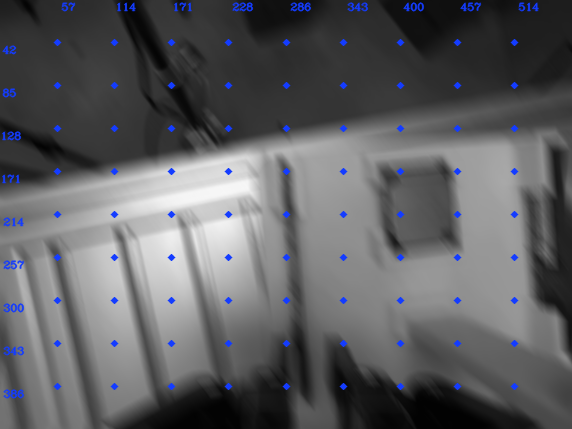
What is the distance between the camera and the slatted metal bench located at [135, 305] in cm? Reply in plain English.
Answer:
21.8 cm or so.
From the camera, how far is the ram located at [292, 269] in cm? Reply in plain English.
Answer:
Looks like 21.1 cm.
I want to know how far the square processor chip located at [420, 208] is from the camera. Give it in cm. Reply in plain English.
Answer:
The depth is 21.3 cm.
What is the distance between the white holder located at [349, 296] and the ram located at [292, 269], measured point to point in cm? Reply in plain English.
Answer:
4.1 cm
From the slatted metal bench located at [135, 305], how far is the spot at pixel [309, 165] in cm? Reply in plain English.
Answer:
About 13.9 cm.
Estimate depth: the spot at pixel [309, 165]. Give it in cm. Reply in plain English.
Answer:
Around 21.9 cm.
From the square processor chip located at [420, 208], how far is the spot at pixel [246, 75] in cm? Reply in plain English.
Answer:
Best guess: 98.7 cm.
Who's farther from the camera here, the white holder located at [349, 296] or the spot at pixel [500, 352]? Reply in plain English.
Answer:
The more distant is the white holder located at [349, 296].
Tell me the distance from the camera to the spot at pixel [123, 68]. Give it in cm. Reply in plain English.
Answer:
104.3 cm or so.
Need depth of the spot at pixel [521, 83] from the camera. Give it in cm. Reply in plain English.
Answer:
Somewhere near 113.4 cm.
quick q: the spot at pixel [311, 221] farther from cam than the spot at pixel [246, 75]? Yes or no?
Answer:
no
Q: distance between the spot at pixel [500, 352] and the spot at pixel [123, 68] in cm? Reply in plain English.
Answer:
Best guess: 117.6 cm.
